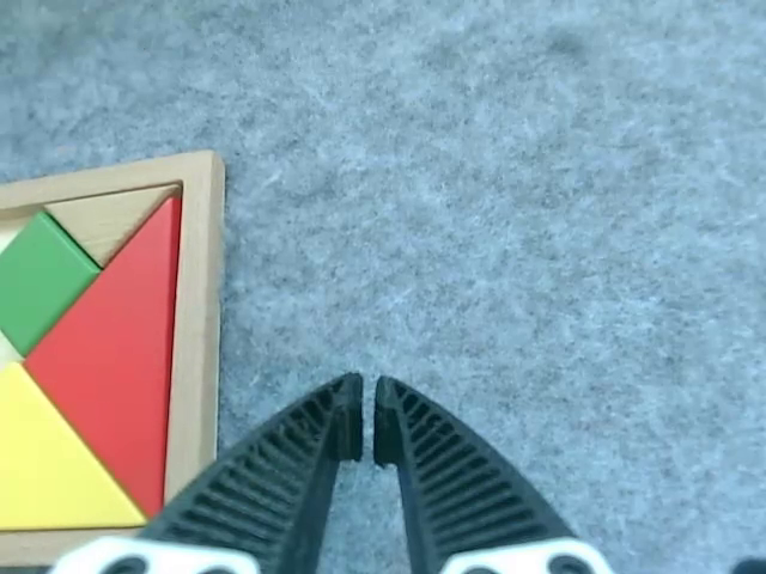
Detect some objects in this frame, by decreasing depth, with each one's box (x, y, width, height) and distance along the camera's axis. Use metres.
yellow triangle block: [45, 185, 135, 82], 0.176 m
green square block: [0, 212, 101, 144], 0.173 m
wooden puzzle tray: [0, 152, 224, 414], 0.168 m
red triangle block: [25, 199, 156, 319], 0.161 m
yellow triangle block: [0, 362, 146, 169], 0.155 m

